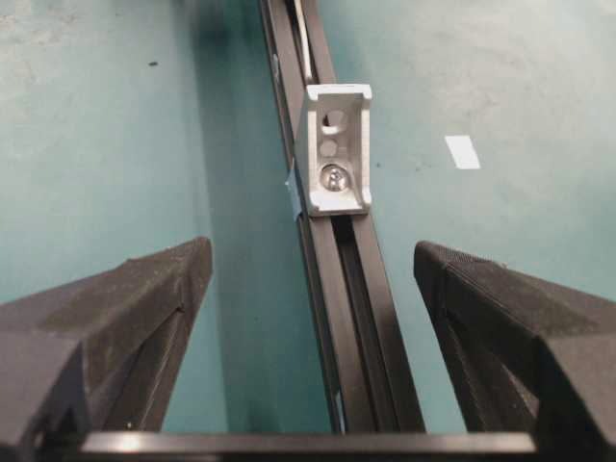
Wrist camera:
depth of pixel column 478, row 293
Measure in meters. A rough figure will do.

It's about 0.12 m away.

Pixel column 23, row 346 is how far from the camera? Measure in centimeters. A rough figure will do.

About 9 cm.

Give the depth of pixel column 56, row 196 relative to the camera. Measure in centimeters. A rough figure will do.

Roughly 22 cm from the viewpoint.

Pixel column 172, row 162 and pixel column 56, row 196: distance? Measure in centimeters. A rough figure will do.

I'd say 4 cm.

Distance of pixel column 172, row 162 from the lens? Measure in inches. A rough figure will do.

Looks like 9 in.

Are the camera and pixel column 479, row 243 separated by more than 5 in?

Yes

